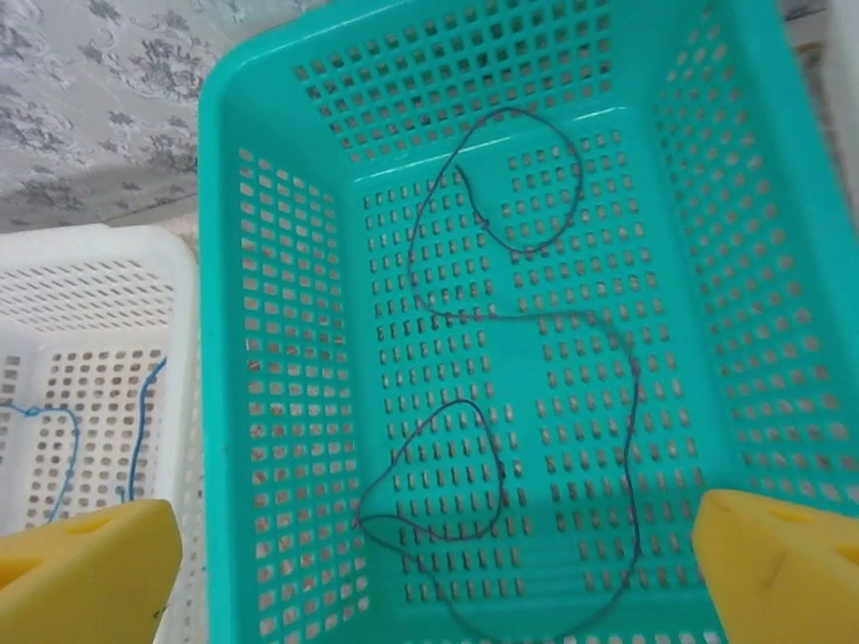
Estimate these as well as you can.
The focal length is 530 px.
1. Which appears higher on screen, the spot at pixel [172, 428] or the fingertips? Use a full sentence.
In the 2D image, the spot at pixel [172, 428] appears higher than the fingertips.
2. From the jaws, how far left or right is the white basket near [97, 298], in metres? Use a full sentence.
The TCP must translate sideways to align with the white basket near [97, 298], by 0.215 metres to the left.
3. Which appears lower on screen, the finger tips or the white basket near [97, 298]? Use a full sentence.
The finger tips are lower in the picture.
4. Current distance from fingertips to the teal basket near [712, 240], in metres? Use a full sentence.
From the end effector fingertips to the teal basket near [712, 240] it is 0.219 metres.
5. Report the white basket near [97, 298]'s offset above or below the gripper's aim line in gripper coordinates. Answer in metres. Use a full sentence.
The TCP, moving up or down in the tool frame to center on the white basket near [97, 298], needs to go 0.057 metres down.
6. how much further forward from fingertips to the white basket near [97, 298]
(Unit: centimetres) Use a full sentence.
Counting only the direction the gripper points, the white basket near [97, 298] is ahead of the jaw tips by 24.0 centimetres.
